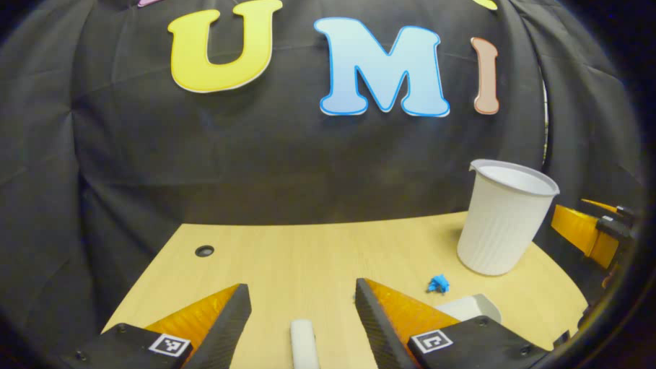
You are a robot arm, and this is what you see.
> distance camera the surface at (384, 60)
The surface at (384, 60) sits about 490 mm away.
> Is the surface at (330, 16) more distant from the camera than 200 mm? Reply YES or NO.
YES
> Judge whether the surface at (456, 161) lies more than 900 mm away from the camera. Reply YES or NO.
NO
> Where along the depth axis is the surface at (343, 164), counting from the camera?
It's about 570 mm away.
